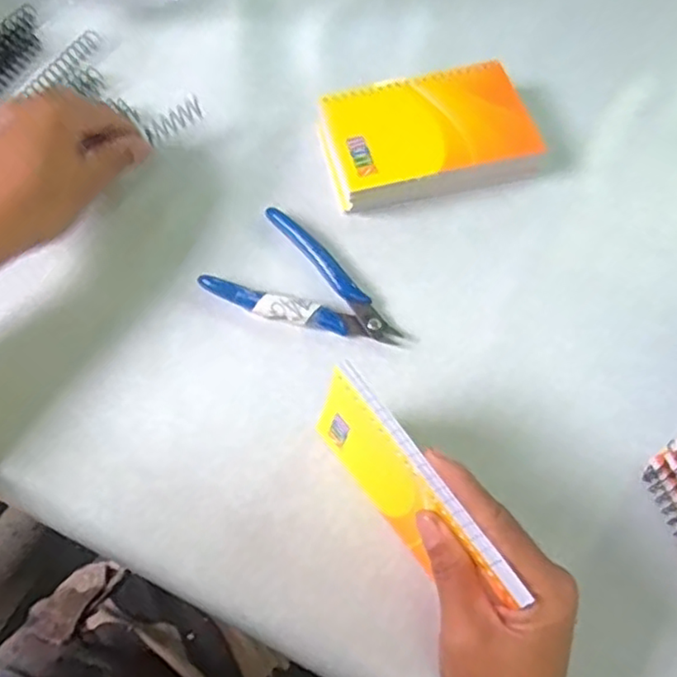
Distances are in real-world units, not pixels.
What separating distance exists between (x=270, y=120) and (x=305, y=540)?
29.0 centimetres

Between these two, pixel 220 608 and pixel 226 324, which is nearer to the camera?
pixel 220 608

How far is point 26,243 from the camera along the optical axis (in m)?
0.353

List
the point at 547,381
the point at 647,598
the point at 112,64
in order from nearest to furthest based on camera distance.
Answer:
the point at 647,598 < the point at 547,381 < the point at 112,64

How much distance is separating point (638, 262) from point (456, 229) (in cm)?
12.1

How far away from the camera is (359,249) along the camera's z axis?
0.419 metres

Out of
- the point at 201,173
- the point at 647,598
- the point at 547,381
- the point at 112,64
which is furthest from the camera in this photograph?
the point at 112,64

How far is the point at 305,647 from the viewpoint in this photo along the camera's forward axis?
1.093 feet

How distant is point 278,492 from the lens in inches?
14.30

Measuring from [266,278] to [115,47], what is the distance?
0.753 feet

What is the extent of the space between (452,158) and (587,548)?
245 millimetres

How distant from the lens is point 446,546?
0.291m

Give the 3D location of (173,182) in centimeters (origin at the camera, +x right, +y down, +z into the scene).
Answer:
(-10.9, -10.4, 43.0)

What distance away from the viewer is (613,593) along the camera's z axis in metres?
0.341

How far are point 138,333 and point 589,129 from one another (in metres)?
0.347

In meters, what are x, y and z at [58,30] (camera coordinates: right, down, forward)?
(-0.208, -0.228, 0.481)

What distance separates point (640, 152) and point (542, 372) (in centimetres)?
19.4

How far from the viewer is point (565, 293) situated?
16.27 inches

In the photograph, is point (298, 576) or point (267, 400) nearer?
point (298, 576)

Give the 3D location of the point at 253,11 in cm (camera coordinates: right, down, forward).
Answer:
(-6.6, -25.4, 50.4)

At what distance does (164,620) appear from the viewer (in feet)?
1.467

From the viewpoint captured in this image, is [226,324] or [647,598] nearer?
[647,598]

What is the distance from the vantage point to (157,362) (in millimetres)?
389
